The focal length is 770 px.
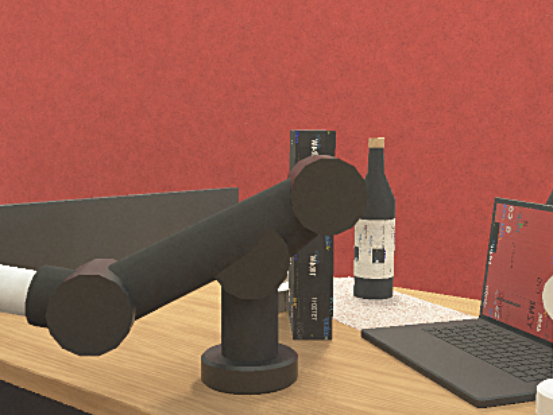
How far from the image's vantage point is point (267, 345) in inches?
37.51

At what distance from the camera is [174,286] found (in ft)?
2.946

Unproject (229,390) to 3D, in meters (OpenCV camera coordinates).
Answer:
(-0.055, 0.219, 0.928)

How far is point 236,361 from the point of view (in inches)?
37.18

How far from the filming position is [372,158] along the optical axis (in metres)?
1.434

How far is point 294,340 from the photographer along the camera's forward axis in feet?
3.815

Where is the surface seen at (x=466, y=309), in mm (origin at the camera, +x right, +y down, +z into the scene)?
(339, 183, 1364)

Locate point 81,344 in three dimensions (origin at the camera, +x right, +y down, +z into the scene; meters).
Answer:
(-0.214, 0.151, 0.864)

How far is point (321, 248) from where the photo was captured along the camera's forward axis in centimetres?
114.9

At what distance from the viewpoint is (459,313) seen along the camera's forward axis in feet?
4.369

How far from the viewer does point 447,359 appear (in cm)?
102.7

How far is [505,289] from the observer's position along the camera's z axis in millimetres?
1190
